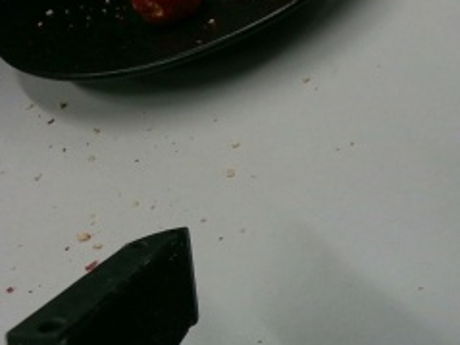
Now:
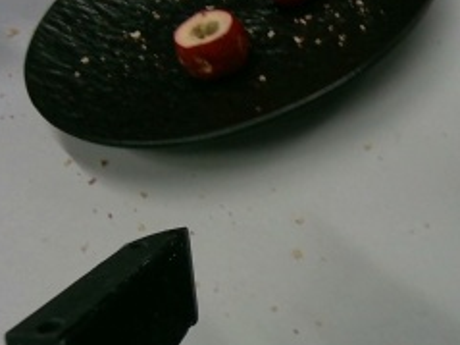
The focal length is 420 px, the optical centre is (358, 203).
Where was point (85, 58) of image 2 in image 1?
[50, 11]
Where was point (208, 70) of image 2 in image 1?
[160, 14]
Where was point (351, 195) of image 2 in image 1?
[286, 121]
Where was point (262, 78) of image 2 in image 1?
[211, 20]
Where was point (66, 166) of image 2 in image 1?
[28, 110]
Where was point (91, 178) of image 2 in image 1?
[50, 119]
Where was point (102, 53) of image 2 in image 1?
[67, 6]
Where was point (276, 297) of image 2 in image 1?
[206, 210]
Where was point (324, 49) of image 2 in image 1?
out of view
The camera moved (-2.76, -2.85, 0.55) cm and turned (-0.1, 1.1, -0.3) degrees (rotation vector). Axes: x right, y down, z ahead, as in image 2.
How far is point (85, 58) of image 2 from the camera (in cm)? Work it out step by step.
In image 1: (50, 11)
Lens distortion: small
With the camera's turn undone = (50, 11) rotated by (0.1, -1.1, 0.3) degrees = (38, 6)
Shift in y = 6 − 58 = -52 px
Pixels from centre = 6 − 203 = -197 px
Depth = (focal length × move down − pixels from centre × move ahead) / shift = (420 × (-2.85) − (-197) × 0.55) / (-52) = (-1197 − (-108.35)) / (-52) = -1088.65 / (-52) = 20.9 cm
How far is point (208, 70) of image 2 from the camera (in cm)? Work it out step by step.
In image 1: (160, 14)
Lens distortion: small
With the camera's turn undone = (160, 14) rotated by (0.1, -1.1, 0.3) degrees = (151, 10)
Shift in y = 10 − 70 = -60 px
Pixels from centre = 10 − 203 = -193 px
Depth = (focal length × move down − pixels from centre × move ahead) / shift = (420 × (-2.85) − (-193) × 0.55) / (-60) = (-1197 − (-106.15)) / (-60) = -1090.85 / (-60) = 18.2 cm
